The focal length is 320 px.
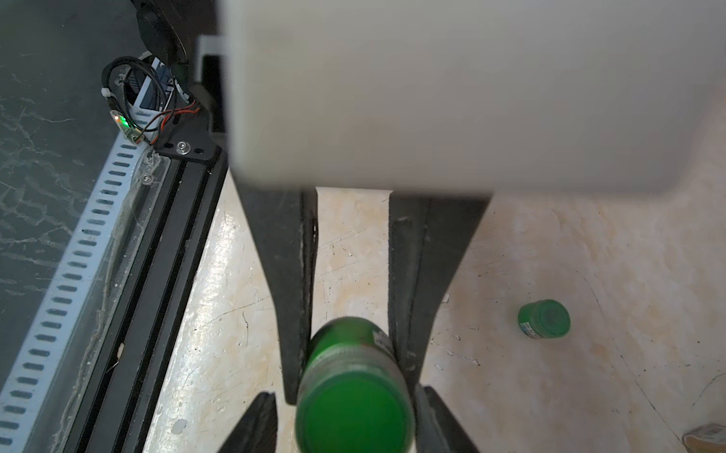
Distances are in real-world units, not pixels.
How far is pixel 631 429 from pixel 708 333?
5.79 inches

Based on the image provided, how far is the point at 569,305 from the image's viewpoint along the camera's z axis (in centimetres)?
36.8

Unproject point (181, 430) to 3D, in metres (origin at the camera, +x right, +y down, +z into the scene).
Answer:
(-0.160, 0.167, 0.275)

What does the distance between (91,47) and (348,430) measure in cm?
53.6

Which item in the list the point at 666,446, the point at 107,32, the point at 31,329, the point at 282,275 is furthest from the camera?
the point at 107,32

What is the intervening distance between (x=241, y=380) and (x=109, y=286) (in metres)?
0.159

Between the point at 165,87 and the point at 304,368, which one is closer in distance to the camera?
the point at 304,368

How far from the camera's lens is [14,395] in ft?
0.870

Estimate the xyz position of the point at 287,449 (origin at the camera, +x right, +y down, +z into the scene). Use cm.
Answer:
(-6.8, 18.4, 28.4)

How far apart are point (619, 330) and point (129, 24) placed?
693 millimetres

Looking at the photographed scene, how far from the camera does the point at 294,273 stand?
0.091 metres

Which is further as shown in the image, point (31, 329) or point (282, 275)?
point (31, 329)

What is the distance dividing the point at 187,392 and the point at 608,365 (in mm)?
417

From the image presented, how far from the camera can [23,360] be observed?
274mm

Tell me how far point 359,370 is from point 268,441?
30 millimetres

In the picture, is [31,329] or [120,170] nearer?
[31,329]

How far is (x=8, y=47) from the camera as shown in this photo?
37.7 cm

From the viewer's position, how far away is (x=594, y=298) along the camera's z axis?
1.231ft

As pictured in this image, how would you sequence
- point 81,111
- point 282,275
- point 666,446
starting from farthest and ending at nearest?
1. point 81,111
2. point 666,446
3. point 282,275

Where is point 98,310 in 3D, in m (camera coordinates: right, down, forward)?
(-0.255, 0.076, 0.295)

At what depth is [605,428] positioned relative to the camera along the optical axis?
1.079ft

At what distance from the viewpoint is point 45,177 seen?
0.330 metres

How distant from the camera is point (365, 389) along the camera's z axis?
8.7 cm
